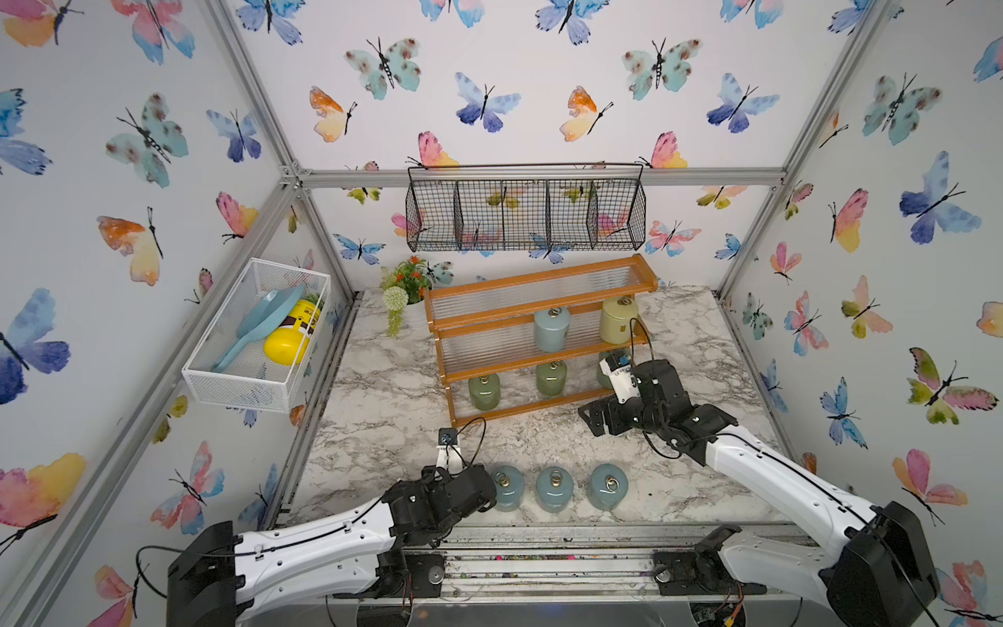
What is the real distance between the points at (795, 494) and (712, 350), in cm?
68.3
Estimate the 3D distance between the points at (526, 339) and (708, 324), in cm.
58.8
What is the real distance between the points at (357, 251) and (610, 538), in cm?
99.4
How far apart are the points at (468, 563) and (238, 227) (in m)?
0.822
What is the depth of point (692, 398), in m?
1.002
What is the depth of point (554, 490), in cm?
78.4
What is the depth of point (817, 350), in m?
0.886
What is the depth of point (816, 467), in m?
0.896
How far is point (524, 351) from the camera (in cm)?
92.8
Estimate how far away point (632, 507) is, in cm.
83.6
